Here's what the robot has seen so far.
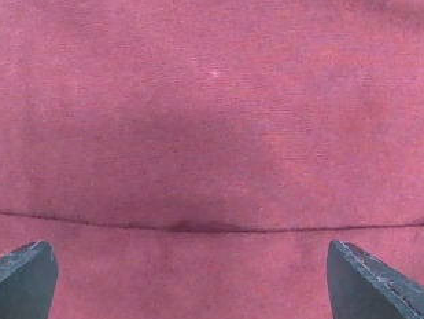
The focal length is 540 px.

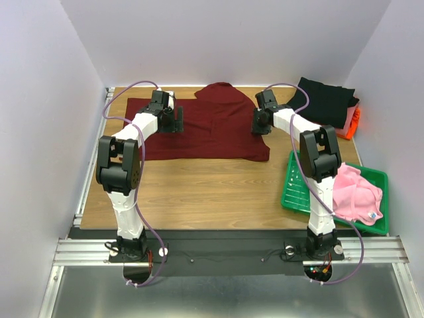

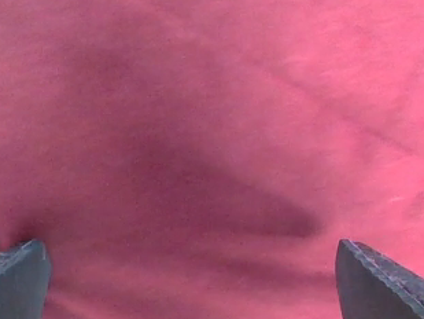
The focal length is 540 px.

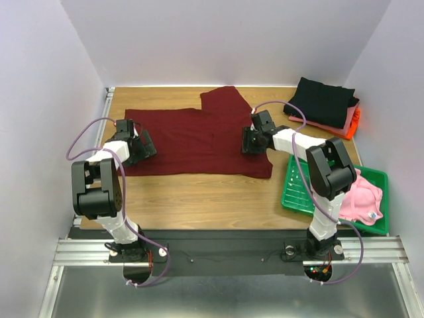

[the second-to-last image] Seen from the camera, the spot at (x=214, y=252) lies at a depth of 16.0 centimetres.
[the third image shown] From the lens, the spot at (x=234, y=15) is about 14.2 centimetres away.
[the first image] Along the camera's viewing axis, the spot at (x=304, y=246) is 19.9 centimetres out.
